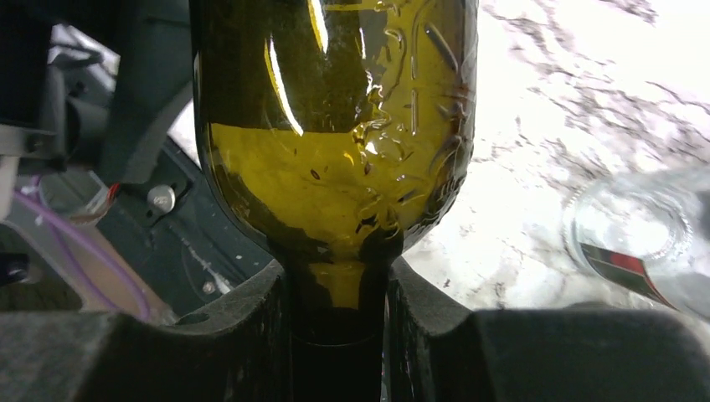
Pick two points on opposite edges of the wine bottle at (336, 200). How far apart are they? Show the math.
Real size ≈ 5.4 cm
Edges: (225, 200), (453, 200)
Apparent size = 453 - 225 = 228 px
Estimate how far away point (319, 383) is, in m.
0.11
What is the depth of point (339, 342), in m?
0.10
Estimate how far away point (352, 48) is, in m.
0.07
